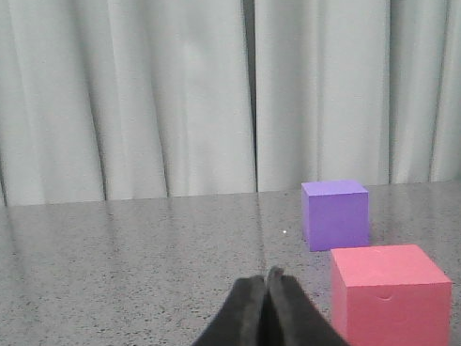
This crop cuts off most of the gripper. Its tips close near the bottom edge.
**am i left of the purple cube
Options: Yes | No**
Yes

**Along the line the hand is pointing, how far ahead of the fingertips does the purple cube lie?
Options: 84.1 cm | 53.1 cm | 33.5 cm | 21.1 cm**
33.5 cm

